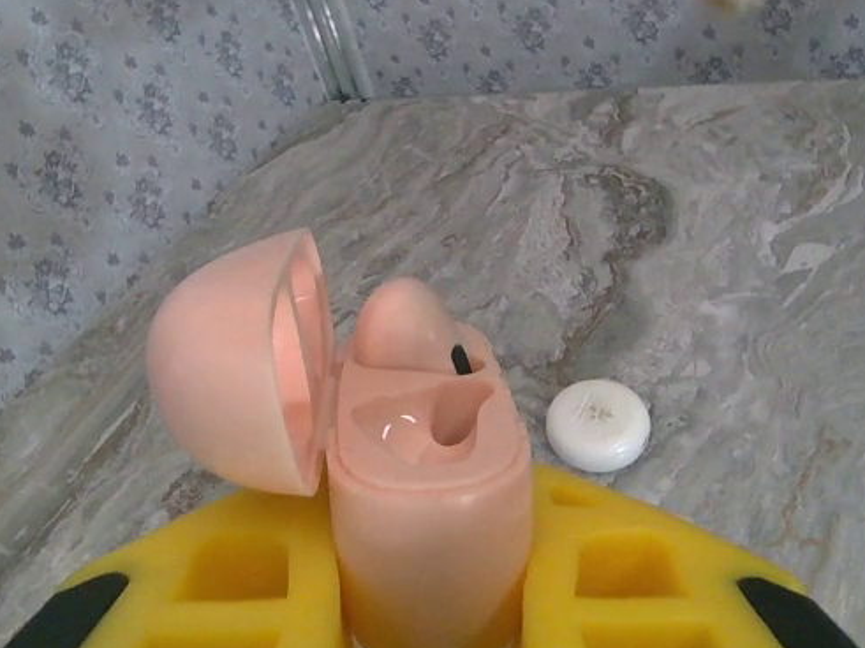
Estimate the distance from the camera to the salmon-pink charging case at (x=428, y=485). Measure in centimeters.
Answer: ~5.9 cm.
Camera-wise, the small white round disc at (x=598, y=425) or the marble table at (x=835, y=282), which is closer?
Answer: The small white round disc.
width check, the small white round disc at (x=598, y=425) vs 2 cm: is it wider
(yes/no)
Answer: Yes.
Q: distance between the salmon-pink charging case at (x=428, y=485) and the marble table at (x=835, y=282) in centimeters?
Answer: ~40.0 cm.
